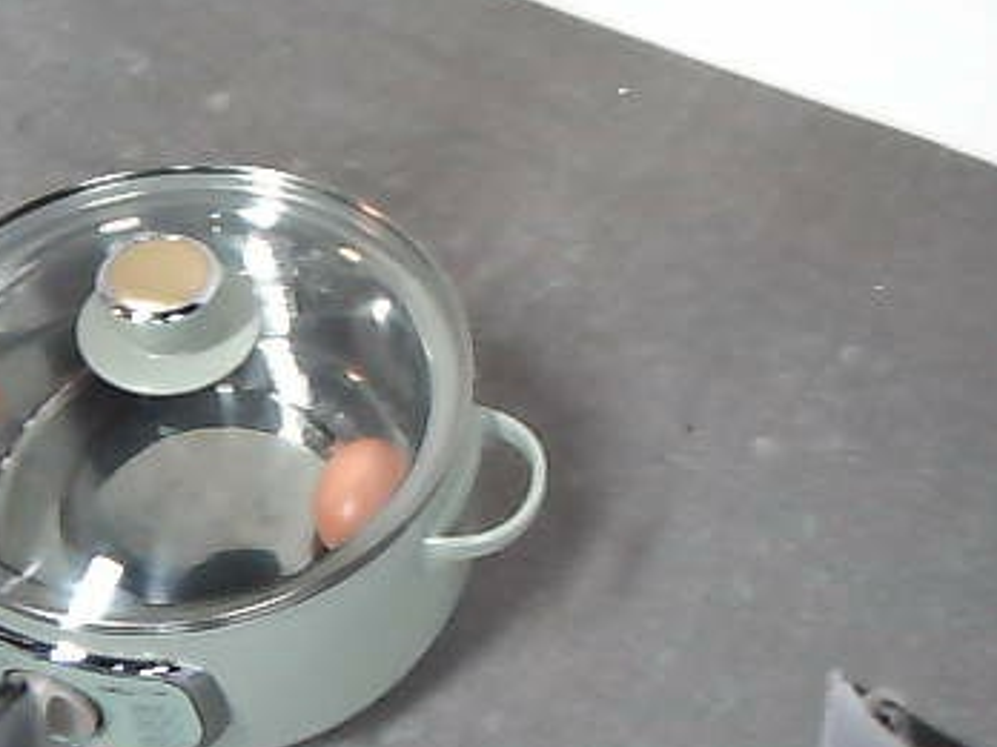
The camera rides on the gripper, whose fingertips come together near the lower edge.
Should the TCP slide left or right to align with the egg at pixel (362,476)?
Left, I think.
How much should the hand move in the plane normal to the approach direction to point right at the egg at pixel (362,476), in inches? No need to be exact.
Move 2 inches to the left and 5 inches down.
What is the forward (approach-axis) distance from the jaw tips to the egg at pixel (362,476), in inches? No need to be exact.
Approximately 16 inches.
